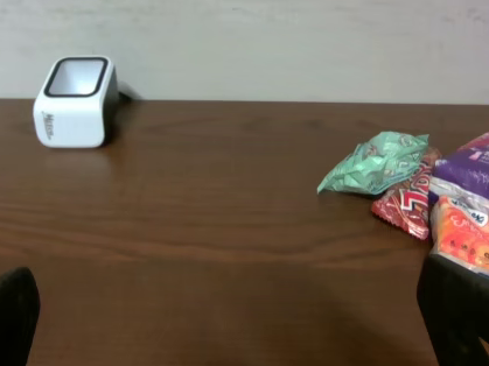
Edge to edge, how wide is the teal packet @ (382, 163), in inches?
approx. 2.1 inches
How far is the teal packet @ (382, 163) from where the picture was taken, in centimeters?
approx. 37.5 centimeters
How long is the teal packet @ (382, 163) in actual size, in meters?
approx. 0.121 meters
